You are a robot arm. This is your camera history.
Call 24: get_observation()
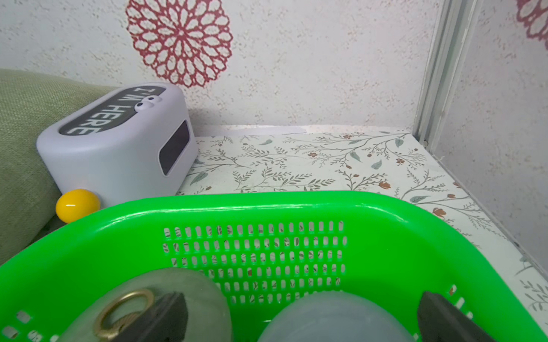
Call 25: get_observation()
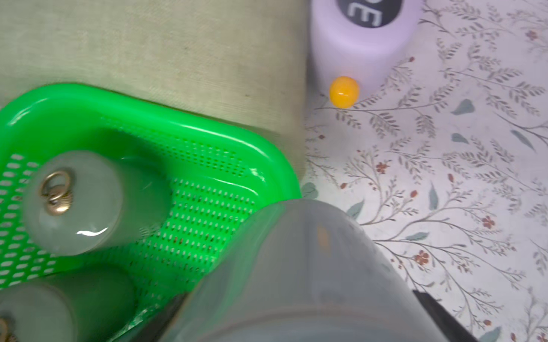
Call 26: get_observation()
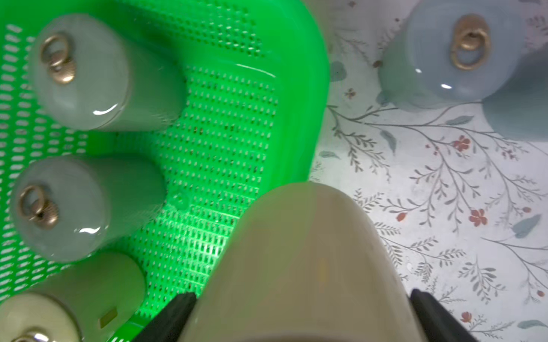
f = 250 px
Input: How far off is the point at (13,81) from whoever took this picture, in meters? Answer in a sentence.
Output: The range from the camera to the point at (13,81) is 0.229 m.
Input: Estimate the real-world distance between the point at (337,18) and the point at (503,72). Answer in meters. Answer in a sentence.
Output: The distance from the point at (337,18) to the point at (503,72) is 0.158 m.
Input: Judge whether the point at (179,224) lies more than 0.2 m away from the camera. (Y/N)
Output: Y.
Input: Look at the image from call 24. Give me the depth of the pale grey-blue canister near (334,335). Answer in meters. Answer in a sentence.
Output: Looking through the camera, the pale grey-blue canister near (334,335) is about 0.110 m away.
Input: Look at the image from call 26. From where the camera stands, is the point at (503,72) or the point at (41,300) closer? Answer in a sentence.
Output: Measured from the camera, the closer of the point at (503,72) and the point at (41,300) is the point at (503,72).
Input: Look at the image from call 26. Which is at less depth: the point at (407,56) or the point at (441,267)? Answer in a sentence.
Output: Weighing the point at (407,56) against the point at (441,267) for camera distance, the nearer is the point at (407,56).
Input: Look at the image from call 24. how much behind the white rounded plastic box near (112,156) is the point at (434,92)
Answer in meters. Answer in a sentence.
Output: The point at (434,92) sits deeper in the scene than the white rounded plastic box near (112,156), by 0.189 m.
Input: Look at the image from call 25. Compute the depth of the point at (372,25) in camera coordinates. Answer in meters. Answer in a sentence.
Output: In camera coordinates, the point at (372,25) has a depth of 0.207 m.
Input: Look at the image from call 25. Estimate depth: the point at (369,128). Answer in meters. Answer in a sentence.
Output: The depth of the point at (369,128) is 0.304 m.
